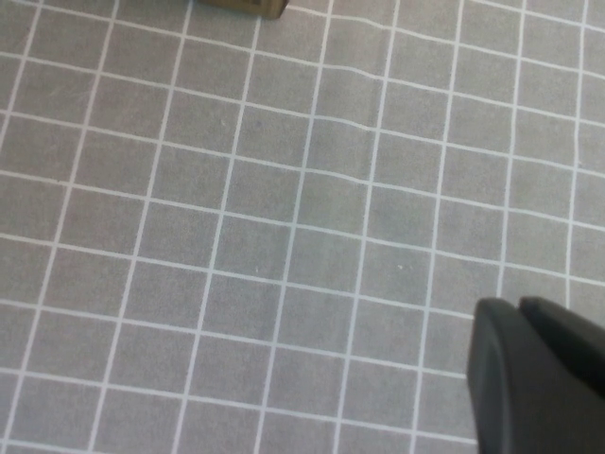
what is distance of the spot at pixel column 260, row 327 to the camera
(in centimeters) No need to be exact. Answer in a sentence. -> The spot at pixel column 260, row 327 is at a depth of 36 cm.
How far away from the viewer does the spot at pixel column 372, row 141 sit (centimeters)? No need to be exact. Answer in a sentence. -> The spot at pixel column 372, row 141 is at a depth of 40 cm.
How far is the spot at pixel column 43, row 165 from where the picture was taken (centimeters)? No need to be exact. Answer in a sentence. -> The distance between the lens and the spot at pixel column 43, row 165 is 36 cm.
Measure how far the spot at pixel column 86, row 17 and the spot at pixel column 173, row 292 are from each other. (in centimeters) No need to be exact. Answer in a sentence. -> A straight line from the spot at pixel column 86, row 17 to the spot at pixel column 173, row 292 would be 20 cm long.
Estimate the camera's range to the spot at pixel column 584, row 283. (in centimeters) No need to be exact. Answer in a sentence. -> The spot at pixel column 584, row 283 lies at roughly 39 cm from the camera.
Estimate the distance from the camera to the spot at pixel column 153, row 27. (in centimeters) No need to be exact. Answer in a sentence. -> The depth of the spot at pixel column 153, row 27 is 39 cm.
